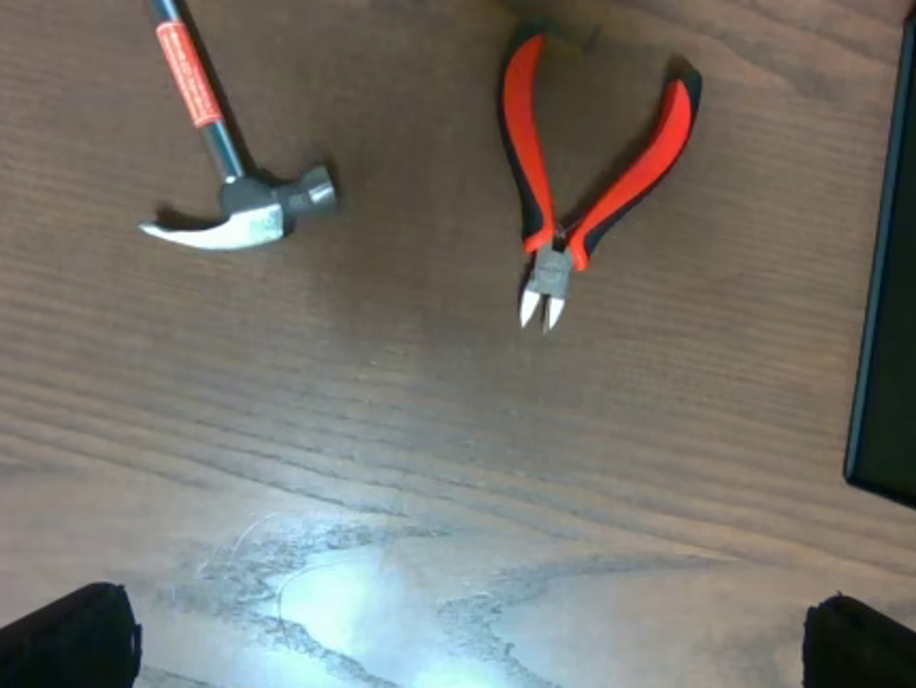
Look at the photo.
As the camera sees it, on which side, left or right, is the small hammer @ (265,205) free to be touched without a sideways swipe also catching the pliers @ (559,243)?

left

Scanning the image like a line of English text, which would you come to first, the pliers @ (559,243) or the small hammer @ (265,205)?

the small hammer

